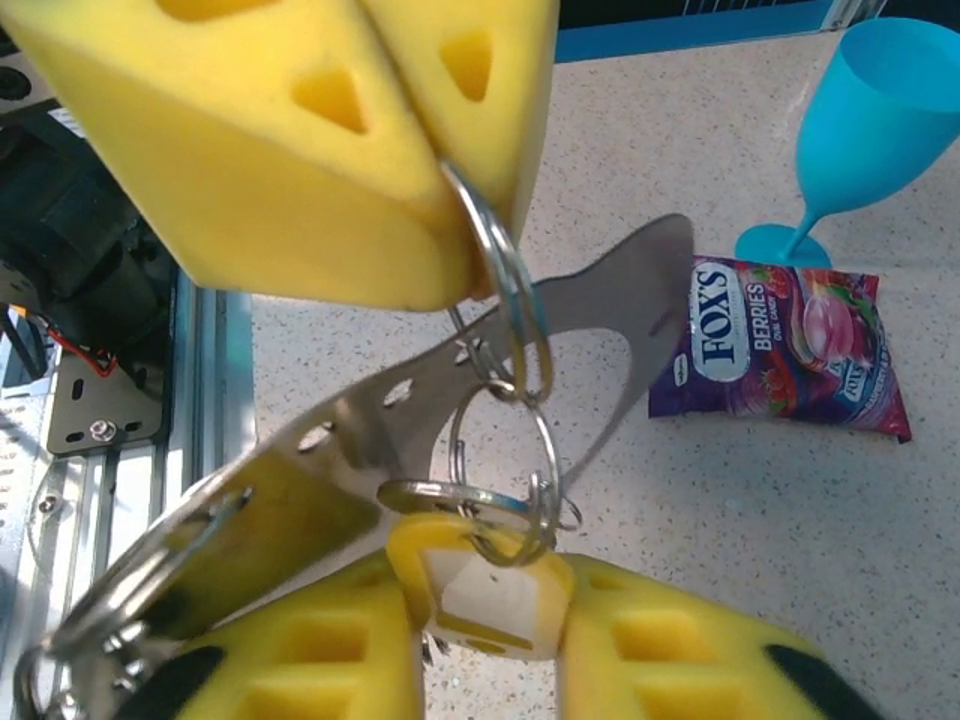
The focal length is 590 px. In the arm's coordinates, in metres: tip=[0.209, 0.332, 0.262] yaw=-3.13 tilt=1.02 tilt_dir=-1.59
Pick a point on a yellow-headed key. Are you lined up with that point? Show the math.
Yellow-headed key: at (480, 578)
Going straight down, the gripper lands at: (491, 584)
Gap right in the picture ≈ -0.002 m
Gap up in the picture ≈ -0.002 m
Picture right, in the arm's axes = (cos(yaw), sin(yaw)) = (cos(-3.13), sin(-3.13)) = (-1.000, -0.012)
Picture up, in the arm's axes = (-sin(yaw), cos(yaw)) = (0.012, -1.000)
Move = gap right × picture right + gap up × picture up = -0.002 × (-1.000, -0.012) + (-0.002) × (0.012, -1.000) = (0.002, 0.002) m
Goal = tip + move = (0.209, 0.332) + (0.002, 0.002) = (0.211, 0.334) m
Length of the move = √(0.002² + 0.002²) = 0.003 m
Lined up (within 0.02 m)? 0.003 < 0.02, so yes
